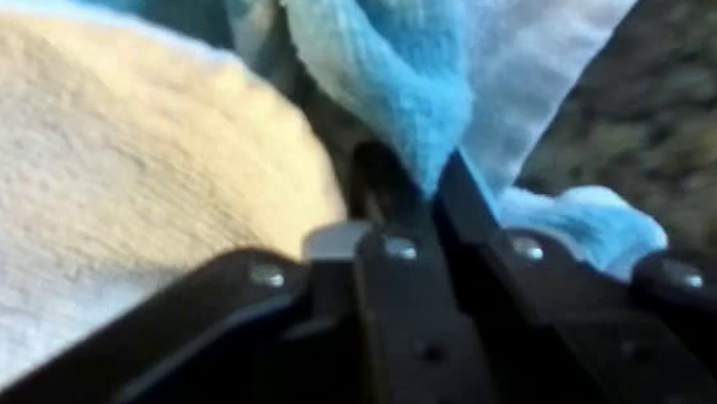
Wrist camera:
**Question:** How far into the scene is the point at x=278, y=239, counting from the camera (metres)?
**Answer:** 0.160 metres.

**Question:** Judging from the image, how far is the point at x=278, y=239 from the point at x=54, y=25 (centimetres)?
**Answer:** 5.1 centimetres.

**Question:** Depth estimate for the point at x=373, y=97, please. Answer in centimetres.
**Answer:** 15.2 centimetres.

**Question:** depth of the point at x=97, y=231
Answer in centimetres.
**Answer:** 15.9 centimetres.

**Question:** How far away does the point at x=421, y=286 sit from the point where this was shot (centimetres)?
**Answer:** 12.0 centimetres.

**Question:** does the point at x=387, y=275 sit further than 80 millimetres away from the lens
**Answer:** Yes.

